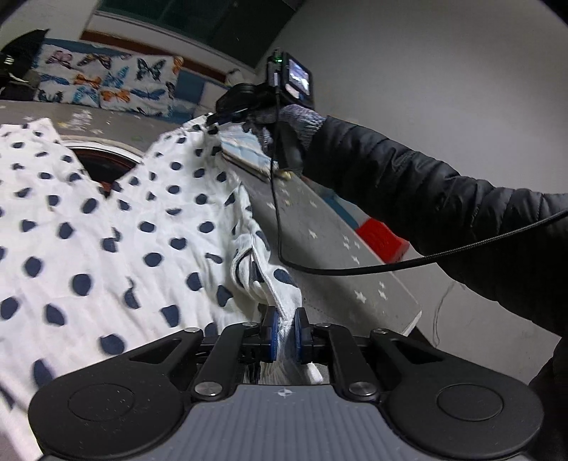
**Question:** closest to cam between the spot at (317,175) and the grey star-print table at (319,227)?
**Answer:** the spot at (317,175)

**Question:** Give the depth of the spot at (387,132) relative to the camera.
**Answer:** 185.8 centimetres

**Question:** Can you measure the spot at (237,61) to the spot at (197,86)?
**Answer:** 115.6 centimetres

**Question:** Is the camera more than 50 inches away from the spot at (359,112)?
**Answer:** yes

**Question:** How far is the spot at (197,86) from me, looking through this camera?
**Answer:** 180.7 centimetres

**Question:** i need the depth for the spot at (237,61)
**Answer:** 253.0 centimetres

